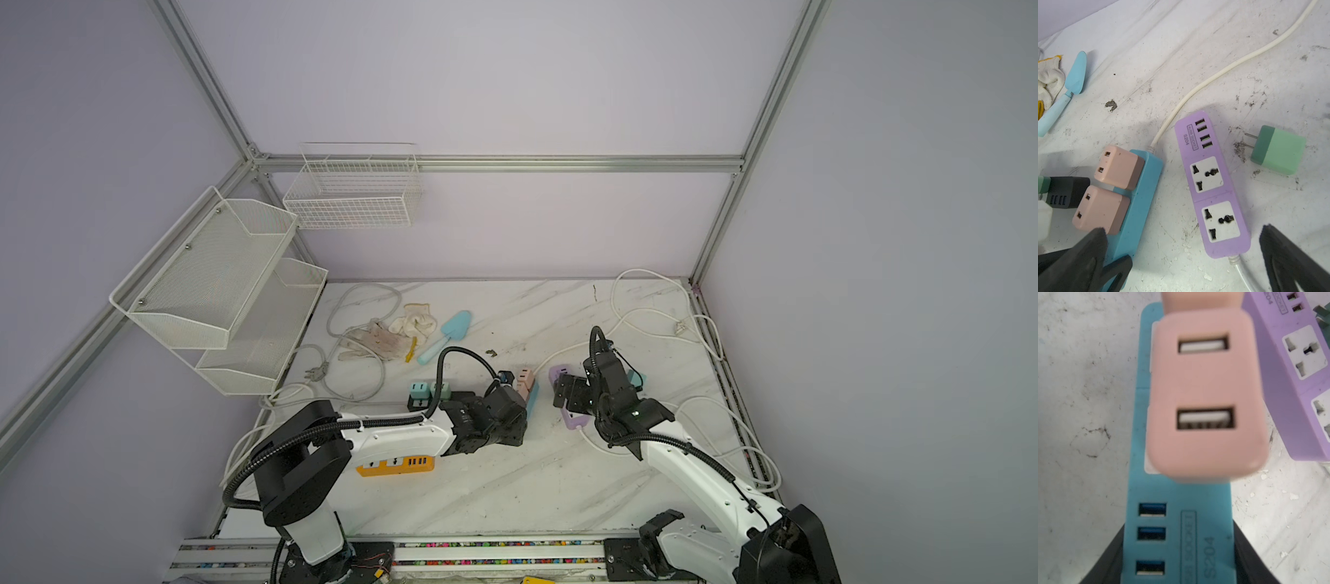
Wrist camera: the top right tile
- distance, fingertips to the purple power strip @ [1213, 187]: 4.0in
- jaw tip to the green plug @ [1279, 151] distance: 5.6in
